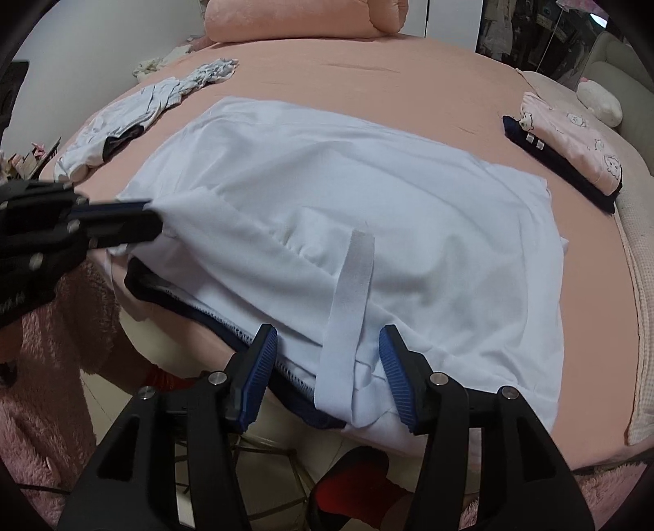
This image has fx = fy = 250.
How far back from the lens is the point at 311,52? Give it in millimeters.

461 mm

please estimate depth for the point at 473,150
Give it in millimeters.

213 mm

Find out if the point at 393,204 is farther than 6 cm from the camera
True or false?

true

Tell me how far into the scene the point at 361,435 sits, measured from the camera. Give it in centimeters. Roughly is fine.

10 cm

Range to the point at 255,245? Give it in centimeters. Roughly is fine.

11 cm

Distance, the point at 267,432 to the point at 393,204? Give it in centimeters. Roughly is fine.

51 cm

